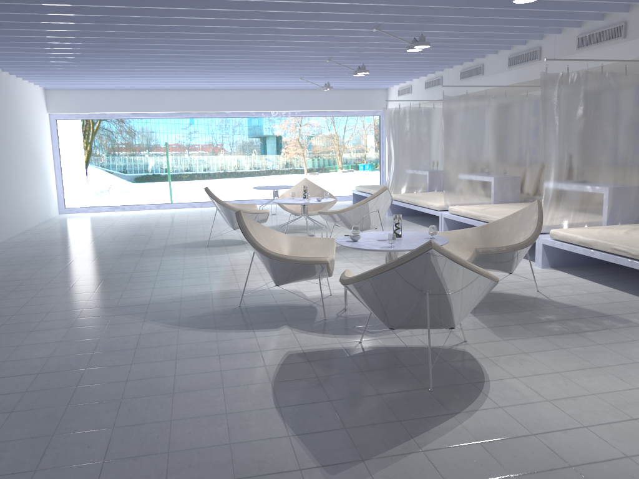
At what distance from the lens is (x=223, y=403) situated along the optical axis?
2.69 meters

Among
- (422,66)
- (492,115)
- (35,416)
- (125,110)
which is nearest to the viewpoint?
(35,416)

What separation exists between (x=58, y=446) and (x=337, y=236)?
18.1ft

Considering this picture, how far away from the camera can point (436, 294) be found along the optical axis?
2.86 meters

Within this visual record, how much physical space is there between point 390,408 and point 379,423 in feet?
0.51

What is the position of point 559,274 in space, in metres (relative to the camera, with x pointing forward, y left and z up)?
(5.15, -2.23, -0.32)

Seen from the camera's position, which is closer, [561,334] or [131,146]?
[561,334]

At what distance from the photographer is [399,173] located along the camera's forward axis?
380 inches

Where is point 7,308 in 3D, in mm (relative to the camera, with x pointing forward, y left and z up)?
(4443, 2502, -554)

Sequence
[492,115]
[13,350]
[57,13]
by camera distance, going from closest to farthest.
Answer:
[13,350]
[57,13]
[492,115]

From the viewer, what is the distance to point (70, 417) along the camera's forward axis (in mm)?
2582

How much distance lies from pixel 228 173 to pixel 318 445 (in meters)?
11.7

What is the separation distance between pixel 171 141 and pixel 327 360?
430 inches

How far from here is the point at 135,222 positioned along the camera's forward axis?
31.5 feet

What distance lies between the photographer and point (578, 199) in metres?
5.40

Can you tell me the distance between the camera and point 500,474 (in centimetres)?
206

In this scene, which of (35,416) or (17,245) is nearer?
(35,416)

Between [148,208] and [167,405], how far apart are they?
31.2ft

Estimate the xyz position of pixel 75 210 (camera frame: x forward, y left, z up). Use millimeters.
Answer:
(11320, 4985, 594)

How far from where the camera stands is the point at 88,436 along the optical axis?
2403mm

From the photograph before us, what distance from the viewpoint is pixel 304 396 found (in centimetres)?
274

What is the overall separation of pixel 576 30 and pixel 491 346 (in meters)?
4.51

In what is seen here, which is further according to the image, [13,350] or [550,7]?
[550,7]
